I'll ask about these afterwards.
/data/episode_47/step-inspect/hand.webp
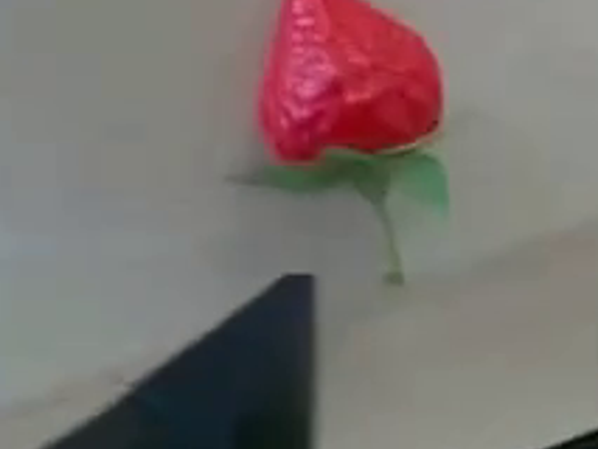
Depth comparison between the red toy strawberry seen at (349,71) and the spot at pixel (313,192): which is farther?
spot at pixel (313,192)
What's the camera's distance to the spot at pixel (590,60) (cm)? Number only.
18.1
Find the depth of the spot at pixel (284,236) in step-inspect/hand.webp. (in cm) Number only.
17.8
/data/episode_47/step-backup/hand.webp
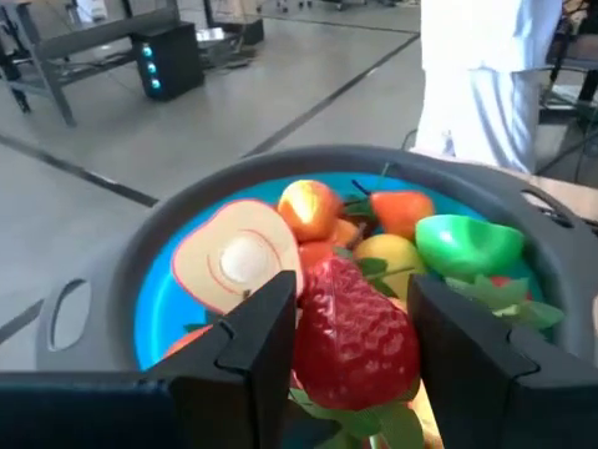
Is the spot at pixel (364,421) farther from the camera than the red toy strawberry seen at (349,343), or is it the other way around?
spot at pixel (364,421)
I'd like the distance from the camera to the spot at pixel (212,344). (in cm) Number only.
6.7
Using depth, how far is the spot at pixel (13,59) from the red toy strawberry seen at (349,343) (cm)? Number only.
386.8
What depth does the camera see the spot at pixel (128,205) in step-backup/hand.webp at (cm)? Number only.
214.0
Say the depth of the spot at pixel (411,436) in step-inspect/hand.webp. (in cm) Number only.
19.9
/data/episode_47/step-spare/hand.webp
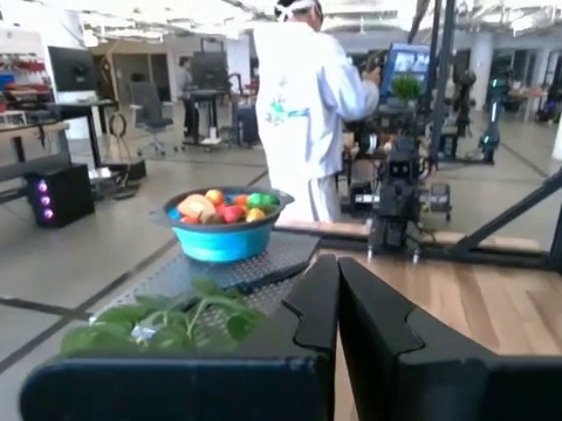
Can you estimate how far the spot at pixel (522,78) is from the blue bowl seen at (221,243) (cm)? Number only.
553.6
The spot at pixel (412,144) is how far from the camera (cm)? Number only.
78.1
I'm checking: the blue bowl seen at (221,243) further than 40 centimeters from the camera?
Yes.
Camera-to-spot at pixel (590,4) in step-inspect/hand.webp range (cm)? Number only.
17.7
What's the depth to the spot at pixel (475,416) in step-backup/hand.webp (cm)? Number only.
6.8
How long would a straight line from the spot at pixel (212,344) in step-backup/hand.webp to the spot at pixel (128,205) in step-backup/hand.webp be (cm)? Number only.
225.6
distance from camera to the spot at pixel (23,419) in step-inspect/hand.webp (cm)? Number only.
17.8
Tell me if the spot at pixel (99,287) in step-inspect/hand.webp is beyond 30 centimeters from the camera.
No.
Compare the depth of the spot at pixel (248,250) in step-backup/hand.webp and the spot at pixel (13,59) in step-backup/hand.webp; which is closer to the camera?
spot at pixel (248,250) in step-backup/hand.webp
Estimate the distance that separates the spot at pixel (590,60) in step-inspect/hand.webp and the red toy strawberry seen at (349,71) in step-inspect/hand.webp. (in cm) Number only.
6.2
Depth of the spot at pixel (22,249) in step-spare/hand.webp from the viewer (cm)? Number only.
289.7
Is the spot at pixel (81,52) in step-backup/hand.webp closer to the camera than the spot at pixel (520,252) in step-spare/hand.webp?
No.
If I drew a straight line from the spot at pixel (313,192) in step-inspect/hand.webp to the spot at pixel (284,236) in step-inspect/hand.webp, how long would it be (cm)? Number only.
1.0
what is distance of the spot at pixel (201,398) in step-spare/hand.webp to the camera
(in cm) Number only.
3.6
